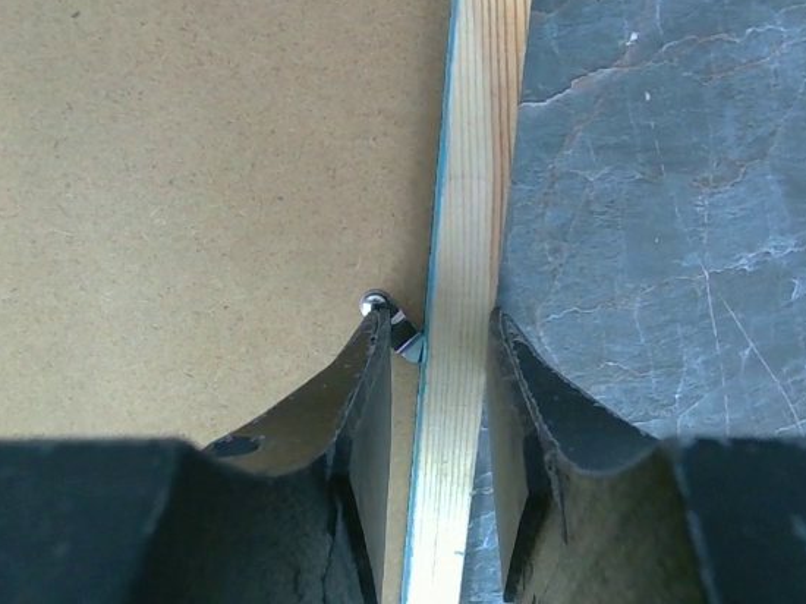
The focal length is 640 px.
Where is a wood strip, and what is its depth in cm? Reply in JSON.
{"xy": [455, 384], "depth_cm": 16.3}
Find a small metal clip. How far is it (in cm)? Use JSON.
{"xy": [408, 336], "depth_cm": 15.9}
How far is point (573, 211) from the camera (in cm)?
16.2
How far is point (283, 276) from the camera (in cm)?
15.1
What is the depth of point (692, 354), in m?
0.178
